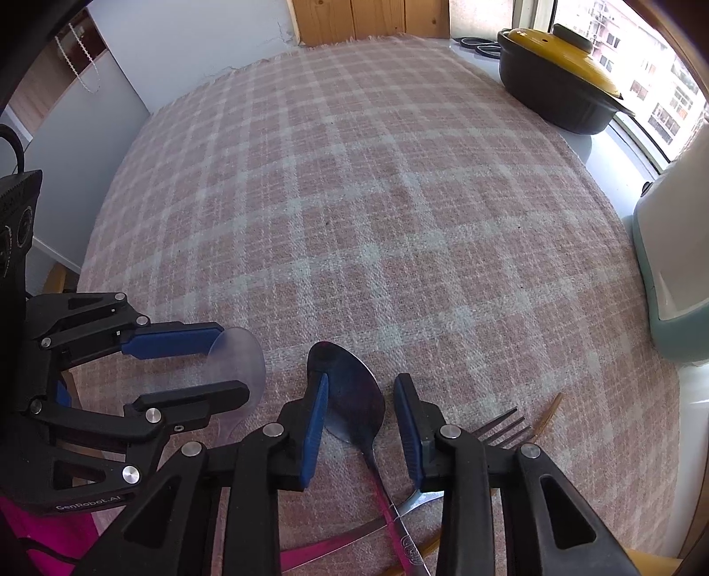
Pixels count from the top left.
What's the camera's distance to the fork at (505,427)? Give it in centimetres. 11.2
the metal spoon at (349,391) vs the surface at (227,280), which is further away surface at (227,280)
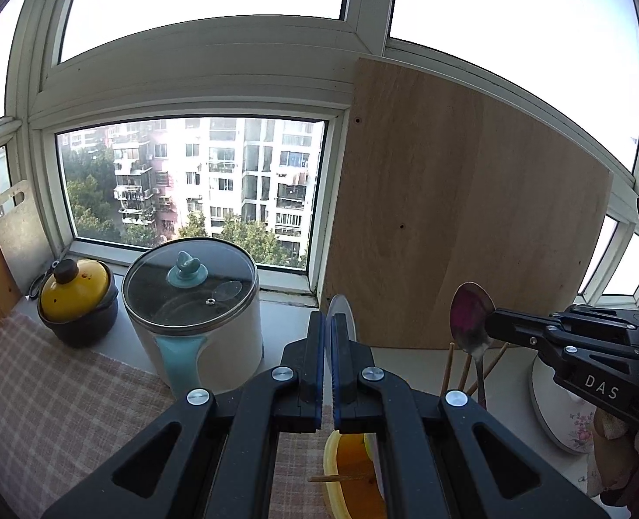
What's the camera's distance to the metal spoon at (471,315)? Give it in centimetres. 15.5
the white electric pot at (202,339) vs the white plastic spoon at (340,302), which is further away white electric pot
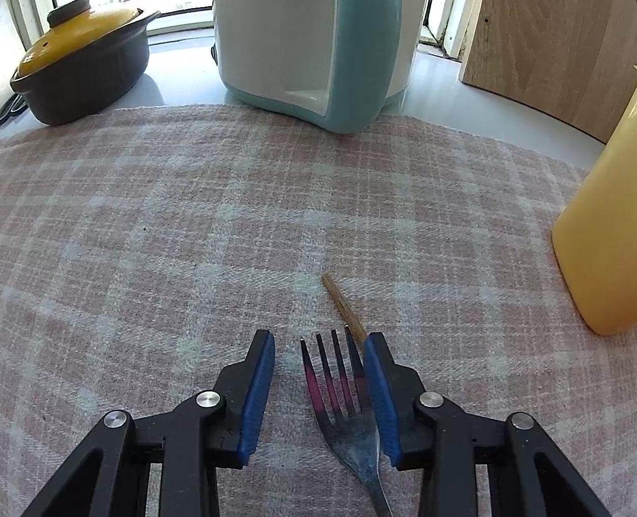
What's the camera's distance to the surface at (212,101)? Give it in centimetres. 22.8
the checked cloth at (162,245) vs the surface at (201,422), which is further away checked cloth at (162,245)
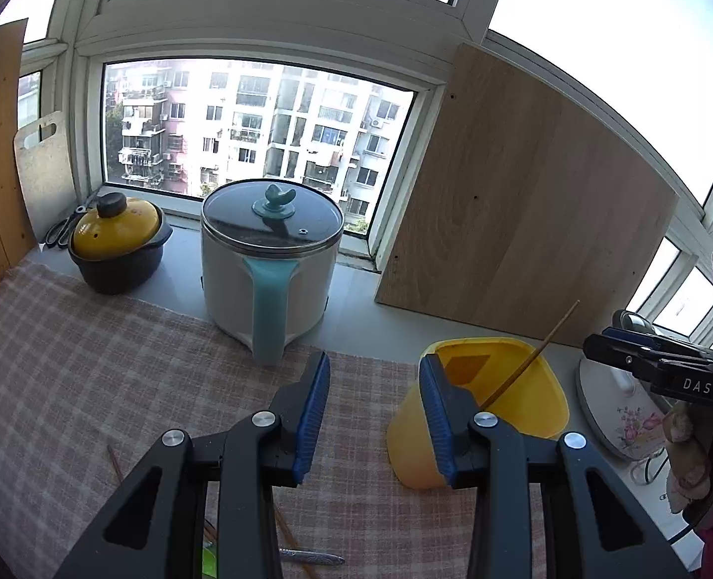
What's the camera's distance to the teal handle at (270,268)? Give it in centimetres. 27.0
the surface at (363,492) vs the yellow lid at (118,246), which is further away yellow lid at (118,246)
